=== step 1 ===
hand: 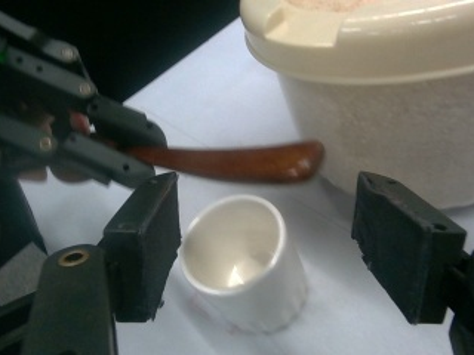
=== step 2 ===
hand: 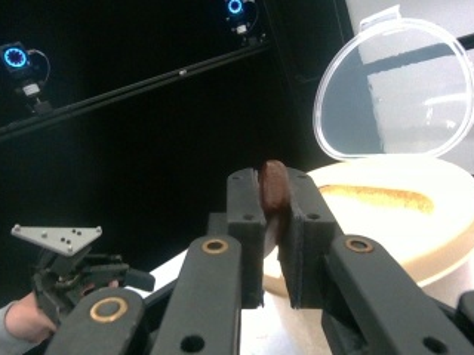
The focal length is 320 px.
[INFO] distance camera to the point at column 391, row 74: 299 mm.
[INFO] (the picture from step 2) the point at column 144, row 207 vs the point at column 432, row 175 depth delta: 1018 mm.
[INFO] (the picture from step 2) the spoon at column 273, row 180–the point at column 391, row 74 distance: 263 mm.
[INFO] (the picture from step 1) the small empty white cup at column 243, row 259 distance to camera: 230 mm.
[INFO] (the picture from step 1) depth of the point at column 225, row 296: 160 mm.
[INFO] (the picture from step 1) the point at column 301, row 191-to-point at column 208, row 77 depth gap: 197 mm.
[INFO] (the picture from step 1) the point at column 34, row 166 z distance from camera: 147 mm.
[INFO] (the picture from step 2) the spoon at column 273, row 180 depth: 95 mm.
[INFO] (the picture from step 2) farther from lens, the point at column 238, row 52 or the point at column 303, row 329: The point at column 238, row 52.
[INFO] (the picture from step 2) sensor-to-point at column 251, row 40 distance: 1504 mm.
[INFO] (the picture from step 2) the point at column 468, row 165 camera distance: 1758 mm.
